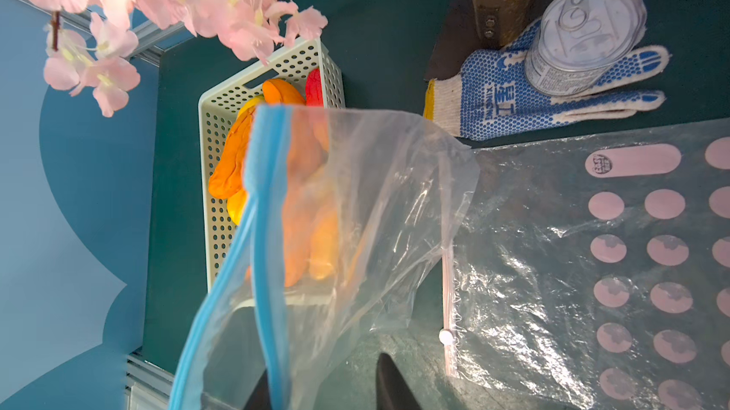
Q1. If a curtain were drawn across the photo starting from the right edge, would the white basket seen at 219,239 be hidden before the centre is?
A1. no

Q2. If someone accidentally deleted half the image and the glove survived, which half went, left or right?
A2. left

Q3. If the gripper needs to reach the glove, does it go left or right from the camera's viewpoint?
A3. right

